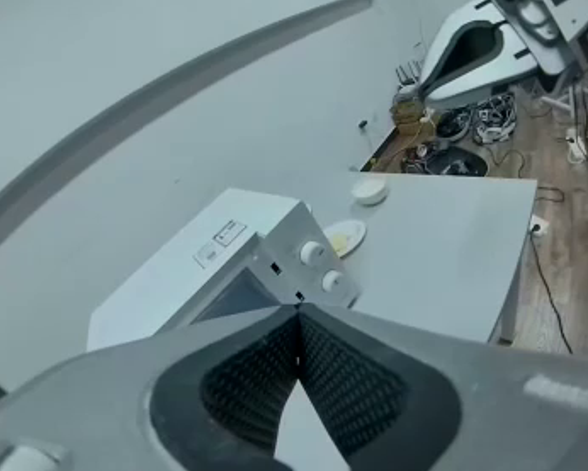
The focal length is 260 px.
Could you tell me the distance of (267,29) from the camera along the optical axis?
1.396 m

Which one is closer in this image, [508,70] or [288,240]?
[508,70]

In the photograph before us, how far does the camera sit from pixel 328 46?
5.687 feet

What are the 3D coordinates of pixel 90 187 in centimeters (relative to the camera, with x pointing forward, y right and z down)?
(105.4, -98.9, -18.8)

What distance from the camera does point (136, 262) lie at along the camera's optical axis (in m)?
1.264

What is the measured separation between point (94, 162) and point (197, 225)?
966 millimetres

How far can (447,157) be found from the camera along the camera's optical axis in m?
1.564

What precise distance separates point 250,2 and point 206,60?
0.478 meters

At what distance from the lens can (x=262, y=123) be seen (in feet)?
5.051

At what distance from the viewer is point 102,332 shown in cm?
40.7

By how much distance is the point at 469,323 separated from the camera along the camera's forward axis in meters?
0.360

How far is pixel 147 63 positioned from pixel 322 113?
1.290 meters

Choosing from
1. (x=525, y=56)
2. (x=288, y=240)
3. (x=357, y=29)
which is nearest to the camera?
(x=525, y=56)

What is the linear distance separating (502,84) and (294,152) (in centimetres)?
166.7

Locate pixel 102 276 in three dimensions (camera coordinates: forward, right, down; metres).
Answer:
(1.174, -0.973, 0.247)

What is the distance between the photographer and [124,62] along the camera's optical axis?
89.3cm

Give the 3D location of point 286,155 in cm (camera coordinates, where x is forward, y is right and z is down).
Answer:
(169.9, -5.5, -54.6)

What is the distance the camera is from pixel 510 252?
384 millimetres

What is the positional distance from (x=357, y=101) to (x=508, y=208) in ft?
6.522

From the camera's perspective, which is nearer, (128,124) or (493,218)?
(493,218)

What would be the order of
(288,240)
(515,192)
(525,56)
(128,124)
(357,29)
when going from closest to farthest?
1. (525,56)
2. (288,240)
3. (515,192)
4. (128,124)
5. (357,29)

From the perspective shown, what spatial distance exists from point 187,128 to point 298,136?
2.568ft

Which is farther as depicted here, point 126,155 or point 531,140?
point 531,140
